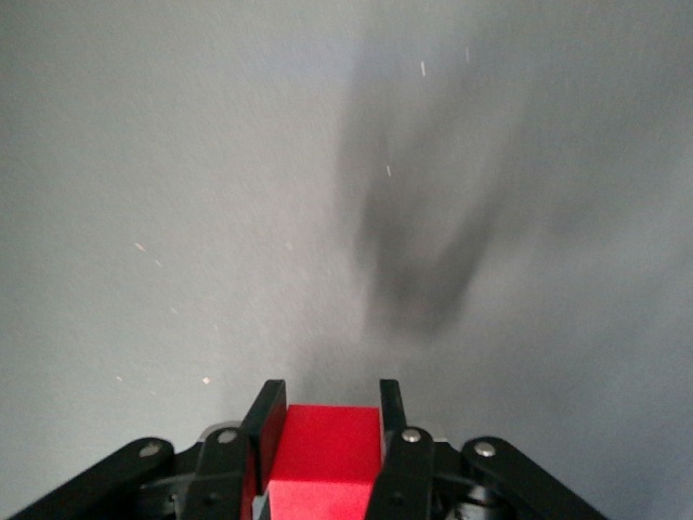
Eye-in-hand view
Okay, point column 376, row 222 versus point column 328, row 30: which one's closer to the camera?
point column 328, row 30
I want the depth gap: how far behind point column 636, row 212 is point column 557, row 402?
4.2 centimeters
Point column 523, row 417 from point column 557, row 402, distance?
2.0 centimeters
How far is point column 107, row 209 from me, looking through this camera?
21.2 centimeters
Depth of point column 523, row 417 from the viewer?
22.9 centimeters
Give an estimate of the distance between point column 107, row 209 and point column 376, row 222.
13.7 centimeters
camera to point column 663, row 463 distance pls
23.0 centimeters
